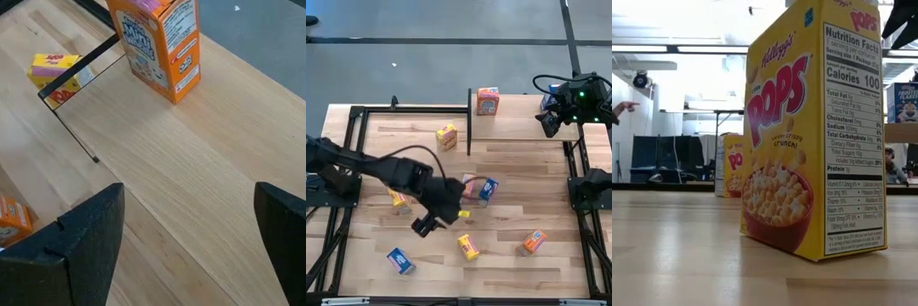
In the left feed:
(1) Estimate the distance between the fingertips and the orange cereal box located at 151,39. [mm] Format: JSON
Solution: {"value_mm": 176}
